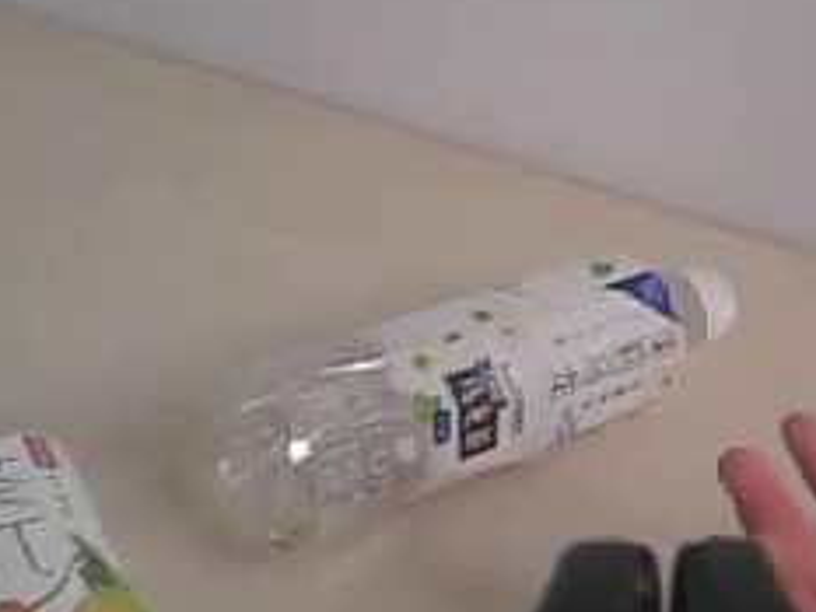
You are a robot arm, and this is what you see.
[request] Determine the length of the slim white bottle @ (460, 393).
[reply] about 21.5 centimetres
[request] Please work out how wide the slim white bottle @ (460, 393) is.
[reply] about 6.1 centimetres
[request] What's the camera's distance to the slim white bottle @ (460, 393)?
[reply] about 58.4 centimetres
